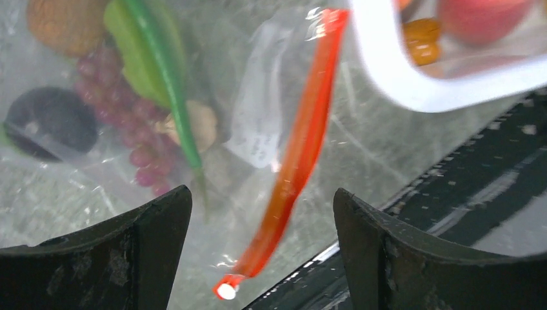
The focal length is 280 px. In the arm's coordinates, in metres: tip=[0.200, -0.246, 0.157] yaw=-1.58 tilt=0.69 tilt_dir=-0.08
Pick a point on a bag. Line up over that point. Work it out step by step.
Bag: at (258, 123)
Going straight down, the gripper lands at: (259, 145)
Gap right in the image: about -0.002 m
Gap up in the image: about 0.023 m
Image right, in the arm's axes = (cos(yaw), sin(yaw)) = (cos(-1.58), sin(-1.58)) = (-0.009, -1.000)
Image up, in the arm's axes = (-sin(yaw), cos(yaw)) = (1.000, -0.009)
Move = gap right * image right + gap up * image up = -0.002 * (-0.009, -1.000) + 0.023 * (1.000, -0.009) = (0.023, 0.002) m
Goal = tip + move = (0.200, -0.246) + (0.023, 0.002) = (0.223, -0.244) m
Length of the move = sqrt(0.023^2 + 0.002^2) = 0.023 m
Lined up before moving (within 0.02 m)? 0.023 >= 0.02, so no
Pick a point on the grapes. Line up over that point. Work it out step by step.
Grapes: at (129, 135)
Going straight down, the gripper lands at: (259, 145)
Gap right in the image: about -0.135 m
Gap up in the image: about 0.010 m
Image right, in the arm's axes = (cos(yaw), sin(yaw)) = (cos(-1.58), sin(-1.58)) = (-0.009, -1.000)
Image up, in the arm's axes = (-sin(yaw), cos(yaw)) = (1.000, -0.009)
Move = gap right * image right + gap up * image up = -0.135 * (-0.009, -1.000) + 0.010 * (1.000, -0.009) = (0.011, 0.135) m
Goal = tip + move = (0.200, -0.246) + (0.011, 0.135) = (0.211, -0.111) m
Length of the move = sqrt(0.011^2 + 0.135^2) = 0.135 m
Lined up before moving (within 0.02 m)? 0.135 >= 0.02, so no
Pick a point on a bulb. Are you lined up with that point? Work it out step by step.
Bulb: at (206, 126)
Going straight down, the gripper lands at: (259, 145)
Gap right in the image: about -0.056 m
Gap up in the image: about 0.019 m
Image right, in the arm's axes = (cos(yaw), sin(yaw)) = (cos(-1.58), sin(-1.58)) = (-0.009, -1.000)
Image up, in the arm's axes = (-sin(yaw), cos(yaw)) = (1.000, -0.009)
Move = gap right * image right + gap up * image up = -0.056 * (-0.009, -1.000) + 0.019 * (1.000, -0.009) = (0.020, 0.056) m
Goal = tip + move = (0.200, -0.246) + (0.020, 0.056) = (0.220, -0.190) m
Length of the move = sqrt(0.020^2 + 0.056^2) = 0.059 m
Lined up (within 0.02 m)? 0.059 >= 0.02, so no
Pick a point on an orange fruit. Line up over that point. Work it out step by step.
Orange fruit: at (60, 22)
Going straight down, the gripper lands at: (259, 145)
Gap right in the image: about -0.186 m
Gap up in the image: about 0.116 m
Image right, in the arm's axes = (cos(yaw), sin(yaw)) = (cos(-1.58), sin(-1.58)) = (-0.009, -1.000)
Image up, in the arm's axes = (-sin(yaw), cos(yaw)) = (1.000, -0.009)
Move = gap right * image right + gap up * image up = -0.186 * (-0.009, -1.000) + 0.116 * (1.000, -0.009) = (0.118, 0.185) m
Goal = tip + move = (0.200, -0.246) + (0.118, 0.185) = (0.318, -0.061) m
Length of the move = sqrt(0.118^2 + 0.185^2) = 0.219 m
Lined up before moving (within 0.02 m)? 0.219 >= 0.02, so no
